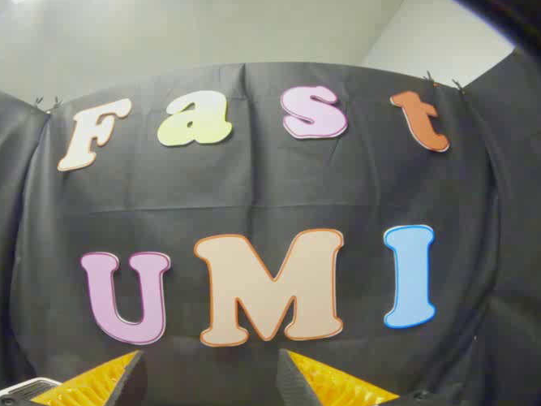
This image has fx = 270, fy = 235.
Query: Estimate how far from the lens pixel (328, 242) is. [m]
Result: I'd say 0.646 m.
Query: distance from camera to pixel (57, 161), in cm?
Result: Its depth is about 73.8 cm.
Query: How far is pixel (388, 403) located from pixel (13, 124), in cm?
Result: roughly 128.1 cm
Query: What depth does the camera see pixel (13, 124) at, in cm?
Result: Estimated at 64.1 cm.
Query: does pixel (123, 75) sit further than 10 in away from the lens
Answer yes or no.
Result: yes
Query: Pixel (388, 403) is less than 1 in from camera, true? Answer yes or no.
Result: no
